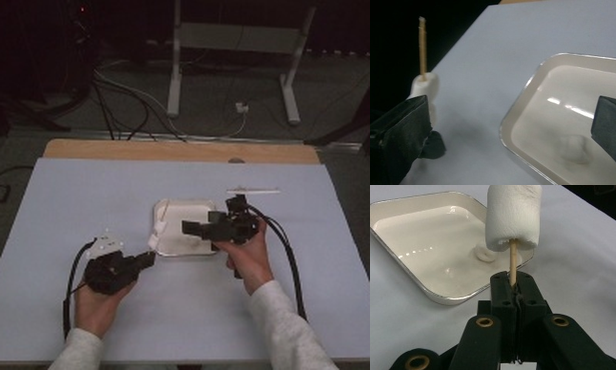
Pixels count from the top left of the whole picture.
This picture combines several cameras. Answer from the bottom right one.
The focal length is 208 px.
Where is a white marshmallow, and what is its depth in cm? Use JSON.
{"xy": [513, 212], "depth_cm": 11.2}
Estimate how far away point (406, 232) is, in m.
0.230
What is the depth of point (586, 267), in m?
0.297
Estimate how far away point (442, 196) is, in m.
0.278
